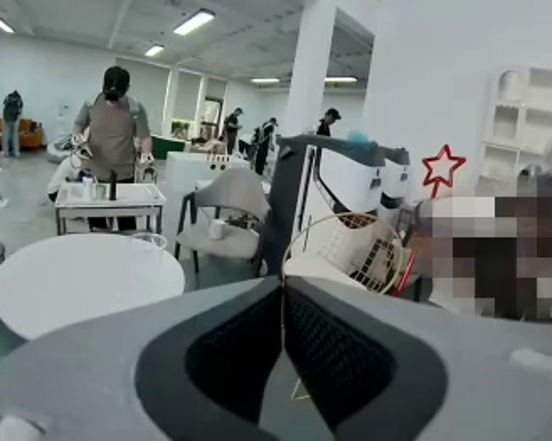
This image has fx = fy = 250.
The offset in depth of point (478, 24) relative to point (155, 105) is -3.62 m.
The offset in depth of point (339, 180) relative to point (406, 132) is -0.80 m.
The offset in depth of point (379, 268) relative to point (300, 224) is -0.34 m.
